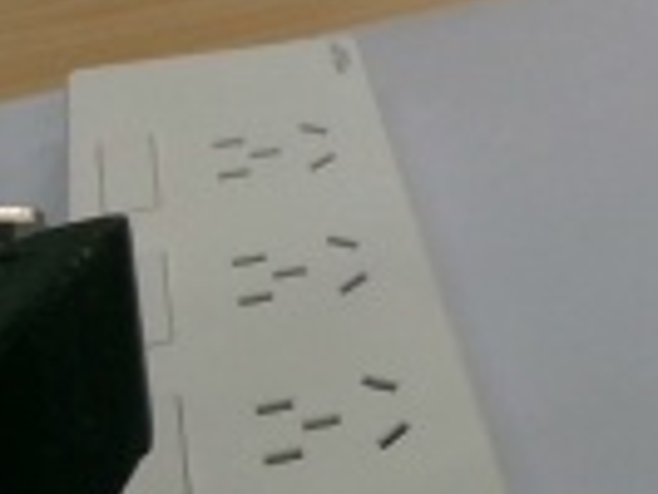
<question>I'm trying to figure out if the spot at pixel <650, 437> or the spot at pixel <477, 12> is closer to the camera. Which?</question>
<answer>spot at pixel <650, 437></answer>
<question>Between the spot at pixel <22, 481> and the spot at pixel <650, 437>, how far is it (m)? Leave out the unit.</question>
<answer>0.205</answer>
<question>Of the spot at pixel <22, 481> and the spot at pixel <230, 437>, which one is farther from the camera?</question>
<answer>spot at pixel <230, 437></answer>
<question>How far from the spot at pixel <383, 234> is the spot at pixel <185, 274> (m)? Leave out the unit.</question>
<answer>0.049</answer>
<question>How far into the scene is the spot at pixel <383, 234>, counting from the camera (m)? Leave out the unit.</question>
<answer>0.274</answer>
<question>Compute the depth of the spot at pixel <185, 274> in camera coordinates. Use m. Leave out the unit.</question>
<answer>0.269</answer>
